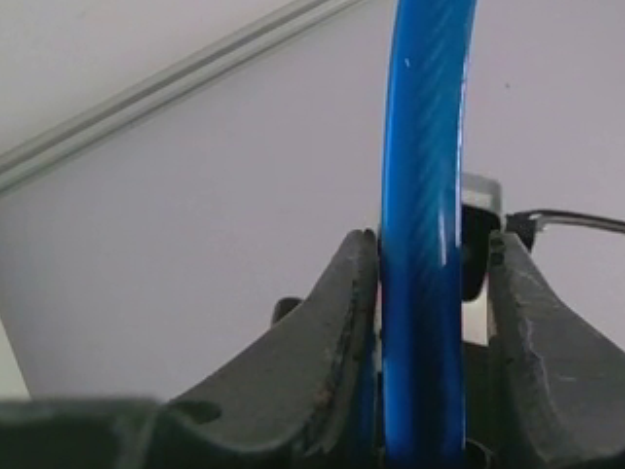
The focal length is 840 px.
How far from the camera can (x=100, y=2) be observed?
2.570ft

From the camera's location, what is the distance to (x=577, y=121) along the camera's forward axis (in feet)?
2.798

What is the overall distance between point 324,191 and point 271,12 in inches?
8.12

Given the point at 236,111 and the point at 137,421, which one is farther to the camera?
the point at 236,111

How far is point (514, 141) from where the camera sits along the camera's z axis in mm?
862

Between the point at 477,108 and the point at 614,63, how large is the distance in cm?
15.8

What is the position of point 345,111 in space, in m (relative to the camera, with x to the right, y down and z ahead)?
(0.038, -0.134, 0.909)

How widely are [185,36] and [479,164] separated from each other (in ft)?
1.095

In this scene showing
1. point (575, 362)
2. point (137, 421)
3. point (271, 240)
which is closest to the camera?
point (137, 421)

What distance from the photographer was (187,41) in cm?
89.5

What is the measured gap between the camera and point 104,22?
809 millimetres

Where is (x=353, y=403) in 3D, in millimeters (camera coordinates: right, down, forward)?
(4, 15, 79)

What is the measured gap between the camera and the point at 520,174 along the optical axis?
0.849 metres

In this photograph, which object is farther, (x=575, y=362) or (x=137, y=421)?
(x=575, y=362)

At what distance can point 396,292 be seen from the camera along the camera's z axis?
11.8 cm

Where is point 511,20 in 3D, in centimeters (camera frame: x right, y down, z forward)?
(22.1, -23.8, 89.4)

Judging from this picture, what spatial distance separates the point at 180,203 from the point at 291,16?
0.773 ft

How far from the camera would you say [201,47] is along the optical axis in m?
0.917

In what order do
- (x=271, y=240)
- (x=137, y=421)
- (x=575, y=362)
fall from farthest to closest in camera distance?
(x=271, y=240) > (x=575, y=362) > (x=137, y=421)

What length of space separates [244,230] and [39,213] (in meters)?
0.222

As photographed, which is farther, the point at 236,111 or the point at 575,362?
the point at 236,111

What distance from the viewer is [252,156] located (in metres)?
0.917
